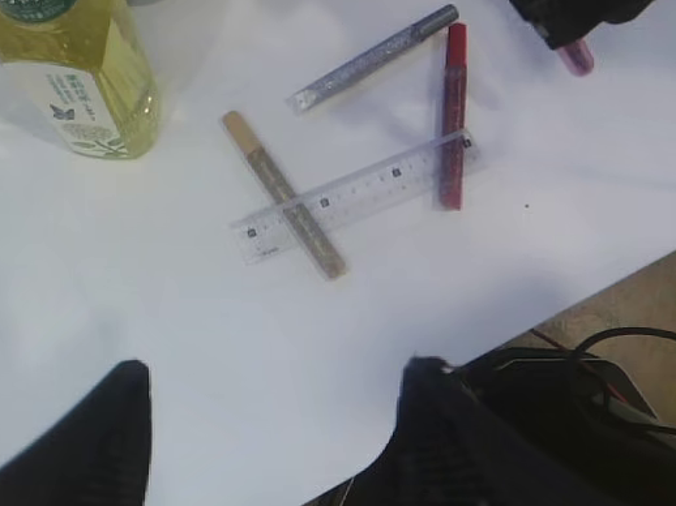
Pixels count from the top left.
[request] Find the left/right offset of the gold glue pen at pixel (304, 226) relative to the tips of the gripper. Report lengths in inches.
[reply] It's 0.9 in right.
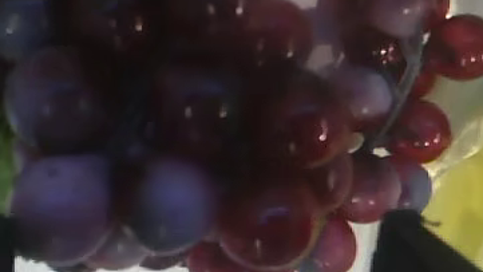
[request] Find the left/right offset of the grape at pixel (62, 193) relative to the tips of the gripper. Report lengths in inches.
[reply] It's 0.9 in left.
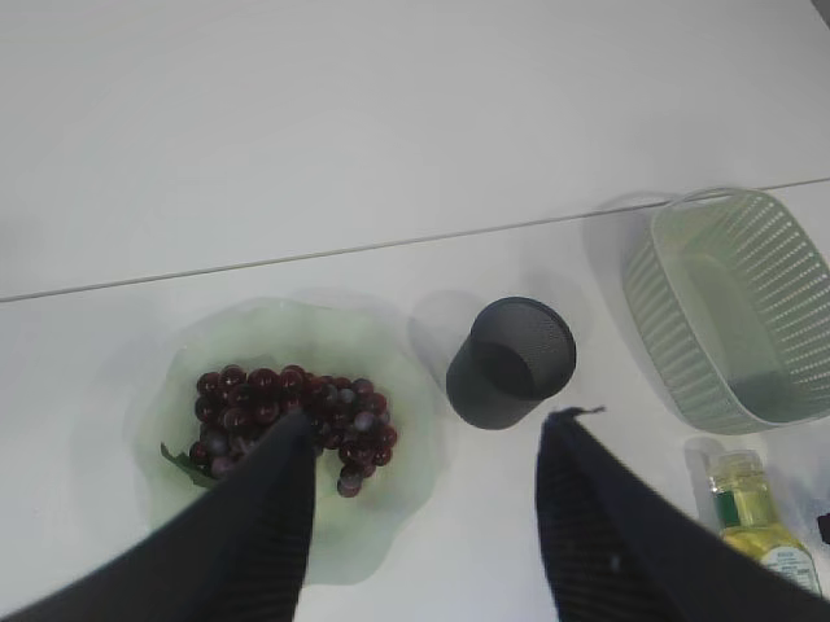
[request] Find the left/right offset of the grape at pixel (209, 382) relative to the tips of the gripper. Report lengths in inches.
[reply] It's 6.2 in left.
